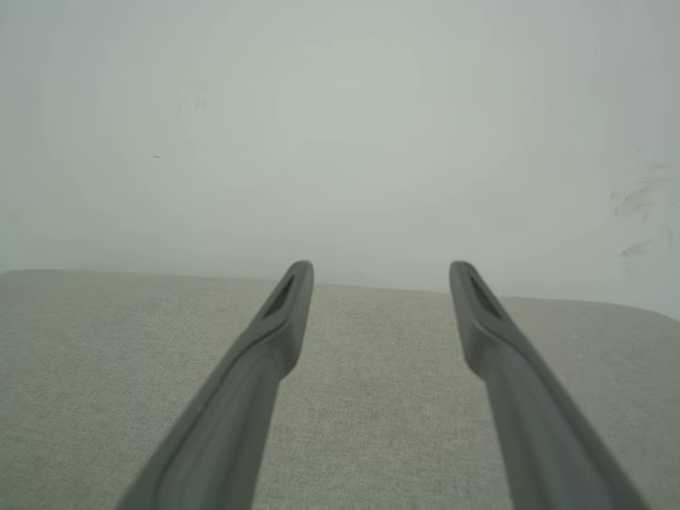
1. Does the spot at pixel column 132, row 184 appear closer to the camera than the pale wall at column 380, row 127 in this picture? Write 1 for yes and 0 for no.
0
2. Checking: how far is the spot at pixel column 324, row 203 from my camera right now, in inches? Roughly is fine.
It's roughly 25 inches from the lens.
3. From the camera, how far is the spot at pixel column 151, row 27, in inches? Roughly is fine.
23 inches or so.
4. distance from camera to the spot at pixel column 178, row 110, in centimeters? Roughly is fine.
Roughly 63 centimeters.
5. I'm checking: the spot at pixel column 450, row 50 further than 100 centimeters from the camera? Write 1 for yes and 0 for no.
0
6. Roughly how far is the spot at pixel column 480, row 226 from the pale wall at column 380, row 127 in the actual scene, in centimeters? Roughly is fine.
Straight line: 24 centimeters.
